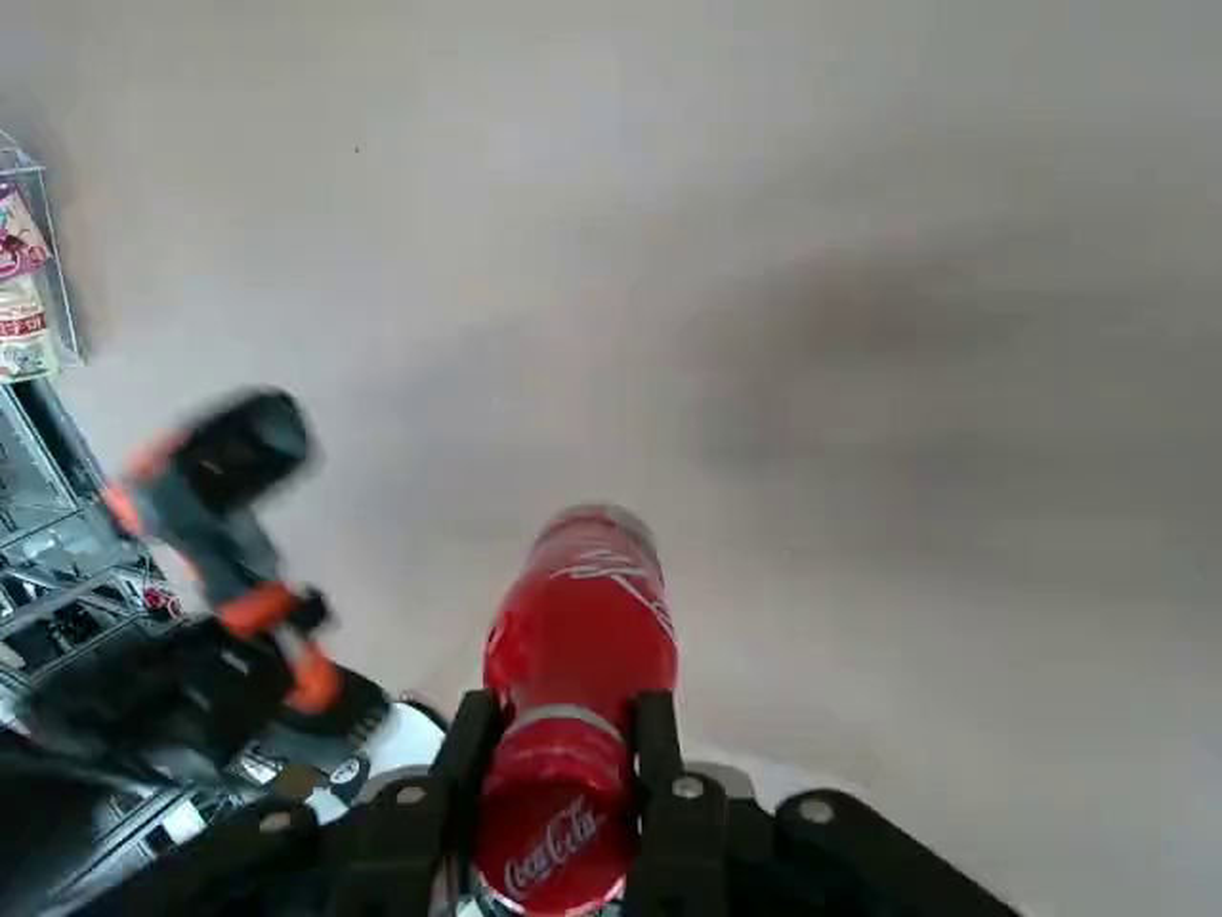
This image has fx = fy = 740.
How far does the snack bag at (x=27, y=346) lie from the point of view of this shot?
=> Roughly 84.4 cm.
